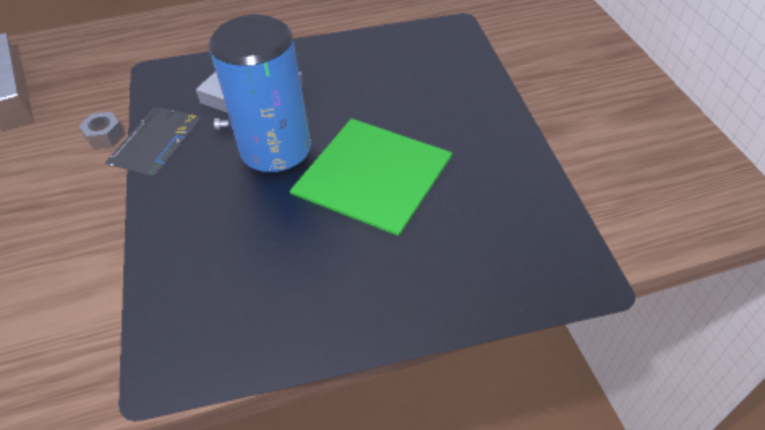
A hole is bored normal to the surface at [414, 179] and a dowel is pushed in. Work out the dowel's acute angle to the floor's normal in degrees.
0
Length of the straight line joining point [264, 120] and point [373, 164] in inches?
4.2
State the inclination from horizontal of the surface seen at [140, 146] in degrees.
0
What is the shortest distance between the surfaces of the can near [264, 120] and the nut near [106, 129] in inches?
4.7
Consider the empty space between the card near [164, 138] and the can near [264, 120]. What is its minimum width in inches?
2.3
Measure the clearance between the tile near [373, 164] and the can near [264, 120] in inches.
0.4
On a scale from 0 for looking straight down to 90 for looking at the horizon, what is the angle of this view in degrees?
41
